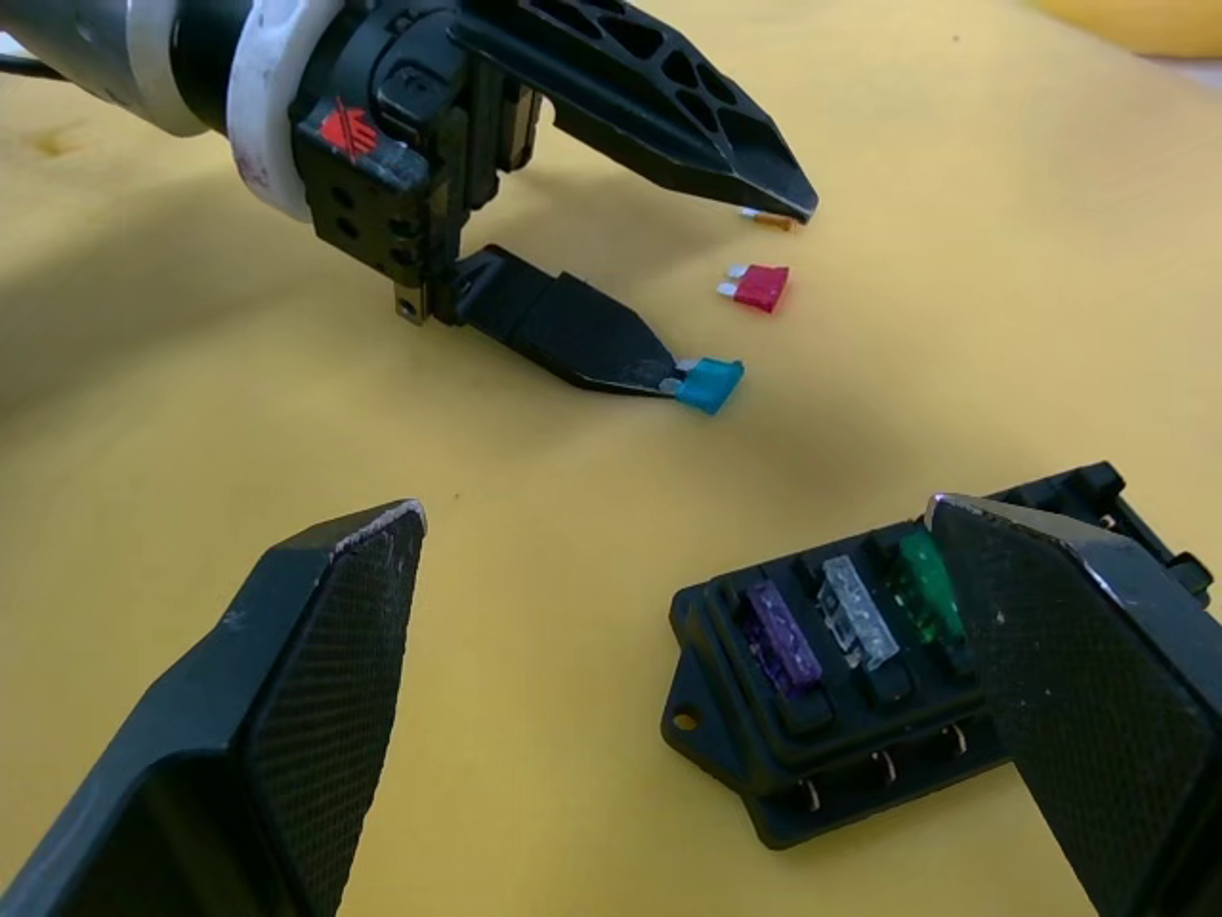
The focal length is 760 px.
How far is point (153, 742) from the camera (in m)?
0.057
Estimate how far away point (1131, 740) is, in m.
0.065
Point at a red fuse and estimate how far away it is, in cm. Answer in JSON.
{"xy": [758, 287], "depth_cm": 24.0}
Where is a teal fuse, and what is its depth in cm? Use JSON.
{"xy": [711, 383], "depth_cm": 21.2}
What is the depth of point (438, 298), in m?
0.214
